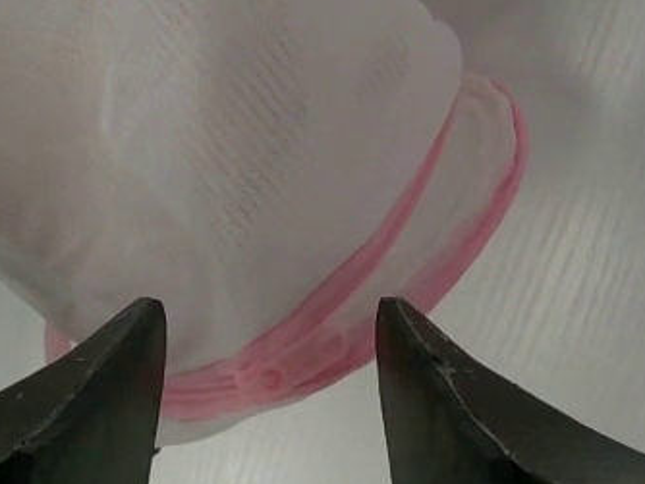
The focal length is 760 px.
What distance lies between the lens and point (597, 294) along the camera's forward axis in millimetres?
254

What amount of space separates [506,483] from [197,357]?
0.385 ft

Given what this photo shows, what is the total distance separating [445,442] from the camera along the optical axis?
91mm

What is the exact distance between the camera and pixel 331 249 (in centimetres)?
16.8

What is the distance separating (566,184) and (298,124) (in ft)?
0.407

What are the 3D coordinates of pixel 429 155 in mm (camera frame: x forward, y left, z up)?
(175, -25, 20)

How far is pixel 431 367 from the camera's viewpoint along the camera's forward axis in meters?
0.106

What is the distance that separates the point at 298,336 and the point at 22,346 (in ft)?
0.956

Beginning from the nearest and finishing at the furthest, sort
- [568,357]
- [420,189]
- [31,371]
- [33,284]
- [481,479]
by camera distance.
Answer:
[481,479] < [420,189] < [33,284] < [568,357] < [31,371]

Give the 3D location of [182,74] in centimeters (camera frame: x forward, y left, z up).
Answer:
(15.6, 2.9, 3.5)

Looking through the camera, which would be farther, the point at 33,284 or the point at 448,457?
the point at 33,284

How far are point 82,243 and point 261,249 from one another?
0.059 meters

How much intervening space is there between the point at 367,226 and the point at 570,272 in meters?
0.114

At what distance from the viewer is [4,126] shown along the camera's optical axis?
0.597 feet

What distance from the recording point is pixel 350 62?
0.531 feet

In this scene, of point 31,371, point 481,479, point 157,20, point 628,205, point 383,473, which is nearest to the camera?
point 481,479

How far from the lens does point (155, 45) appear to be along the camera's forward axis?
0.158m

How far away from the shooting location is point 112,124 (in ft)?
0.566

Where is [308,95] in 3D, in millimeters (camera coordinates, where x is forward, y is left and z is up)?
(159, 3, 31)

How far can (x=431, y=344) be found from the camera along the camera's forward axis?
0.116 metres

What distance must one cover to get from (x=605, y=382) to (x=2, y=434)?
0.730 ft

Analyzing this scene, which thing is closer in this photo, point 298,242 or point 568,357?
point 298,242

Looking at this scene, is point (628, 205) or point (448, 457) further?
point (628, 205)
